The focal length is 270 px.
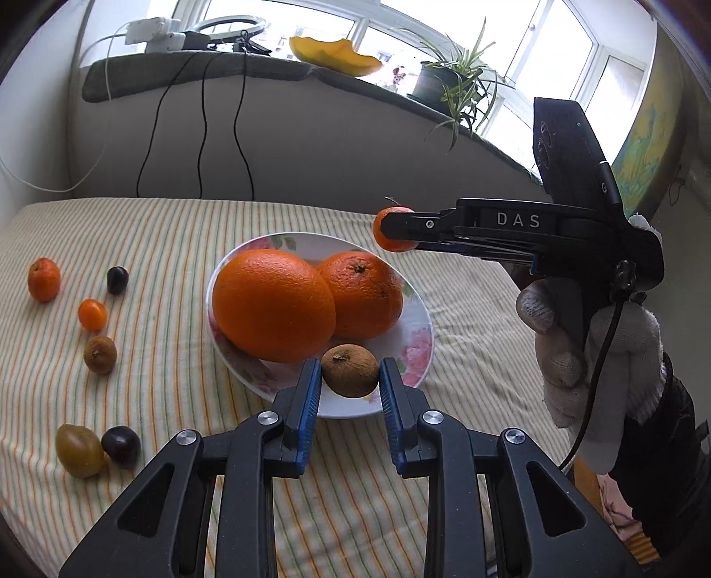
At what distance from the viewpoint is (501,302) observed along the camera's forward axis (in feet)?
1.172

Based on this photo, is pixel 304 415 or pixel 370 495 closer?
pixel 304 415

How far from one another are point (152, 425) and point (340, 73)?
0.532 meters

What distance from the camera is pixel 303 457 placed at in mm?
69

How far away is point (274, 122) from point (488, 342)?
0.463 m

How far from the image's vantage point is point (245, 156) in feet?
1.355

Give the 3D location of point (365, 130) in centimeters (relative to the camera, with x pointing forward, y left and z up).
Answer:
(44.5, -2.9, 30.6)

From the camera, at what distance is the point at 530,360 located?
286 mm

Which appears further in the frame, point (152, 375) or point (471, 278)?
point (471, 278)

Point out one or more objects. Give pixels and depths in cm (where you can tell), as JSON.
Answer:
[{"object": "brown kiwi-like fruit", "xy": [350, 371], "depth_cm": 11.3}, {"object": "floral white plate", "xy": [413, 329], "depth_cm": 22.2}, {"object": "small stemmed mandarin", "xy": [395, 246], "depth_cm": 17.7}, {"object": "kumquat", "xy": [92, 314]}, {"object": "greenish fruit", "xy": [80, 449]}]

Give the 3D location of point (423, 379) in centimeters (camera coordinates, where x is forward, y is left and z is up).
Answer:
(17.7, -5.0, -5.9)

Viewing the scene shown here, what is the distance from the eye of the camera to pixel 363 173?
0.516 metres

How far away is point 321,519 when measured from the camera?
11.8 cm

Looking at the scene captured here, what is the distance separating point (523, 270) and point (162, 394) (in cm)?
93.9

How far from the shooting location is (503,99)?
1.078 meters

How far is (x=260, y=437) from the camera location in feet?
0.225

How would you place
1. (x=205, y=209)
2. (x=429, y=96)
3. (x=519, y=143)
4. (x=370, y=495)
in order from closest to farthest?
(x=370, y=495) < (x=205, y=209) < (x=429, y=96) < (x=519, y=143)

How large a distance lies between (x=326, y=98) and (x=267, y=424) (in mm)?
484
